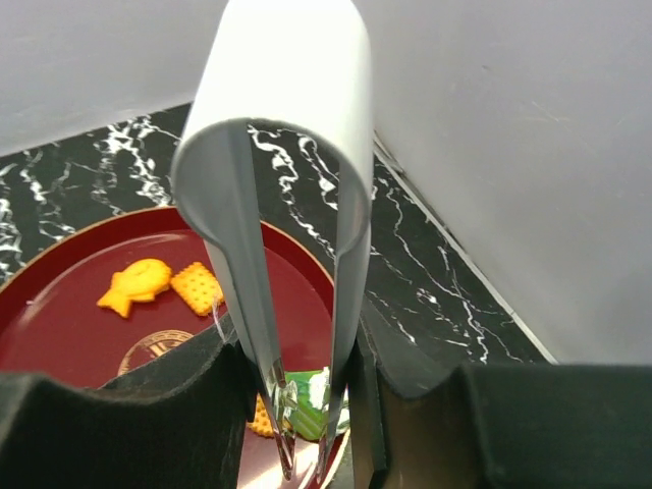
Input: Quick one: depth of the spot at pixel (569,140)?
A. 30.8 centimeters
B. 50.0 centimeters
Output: A
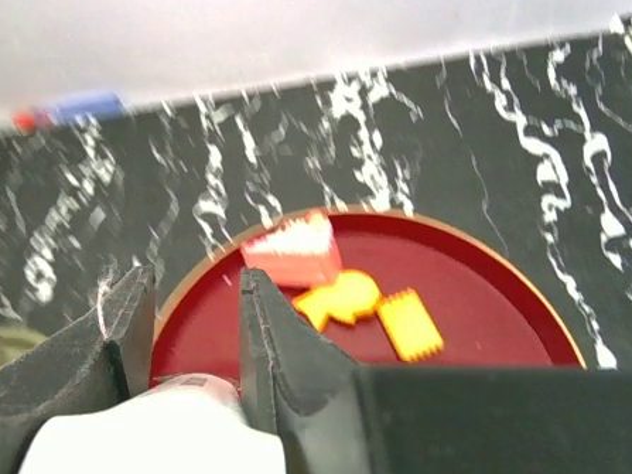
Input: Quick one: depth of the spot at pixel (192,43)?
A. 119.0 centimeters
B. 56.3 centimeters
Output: B
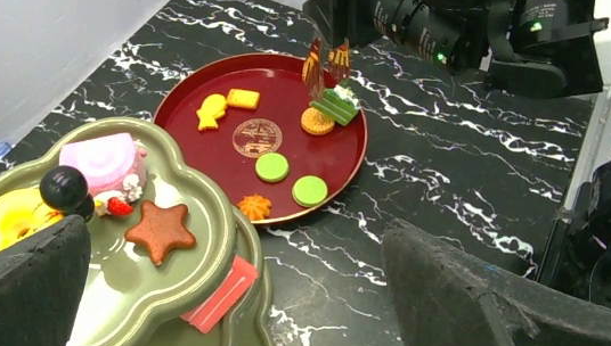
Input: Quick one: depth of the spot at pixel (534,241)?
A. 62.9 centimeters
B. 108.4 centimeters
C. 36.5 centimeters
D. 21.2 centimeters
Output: A
